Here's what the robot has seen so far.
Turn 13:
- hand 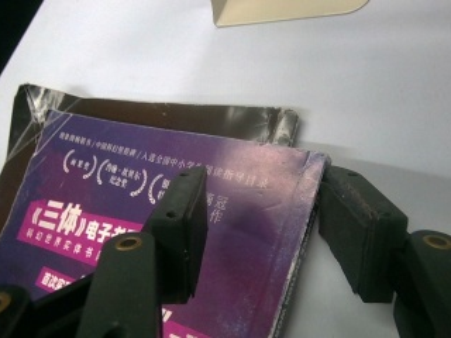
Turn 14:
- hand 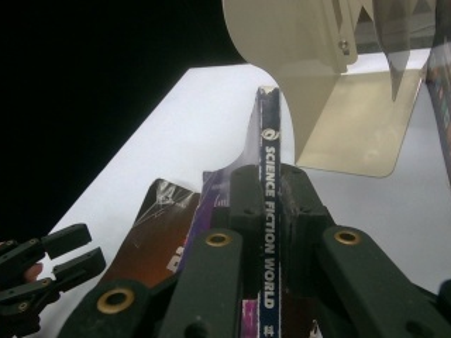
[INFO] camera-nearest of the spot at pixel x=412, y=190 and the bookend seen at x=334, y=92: The spot at pixel x=412, y=190
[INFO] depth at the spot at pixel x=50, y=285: 246 mm
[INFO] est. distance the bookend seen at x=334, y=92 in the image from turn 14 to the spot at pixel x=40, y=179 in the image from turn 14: 1072 mm
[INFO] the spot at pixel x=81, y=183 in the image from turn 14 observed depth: 1196 mm
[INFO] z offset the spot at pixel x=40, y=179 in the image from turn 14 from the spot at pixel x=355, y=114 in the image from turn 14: 785 mm
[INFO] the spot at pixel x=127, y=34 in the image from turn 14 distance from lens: 1269 mm
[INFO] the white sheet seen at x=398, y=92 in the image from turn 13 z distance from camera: 111 mm
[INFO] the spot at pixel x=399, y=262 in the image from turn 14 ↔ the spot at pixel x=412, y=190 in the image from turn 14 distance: 58 mm
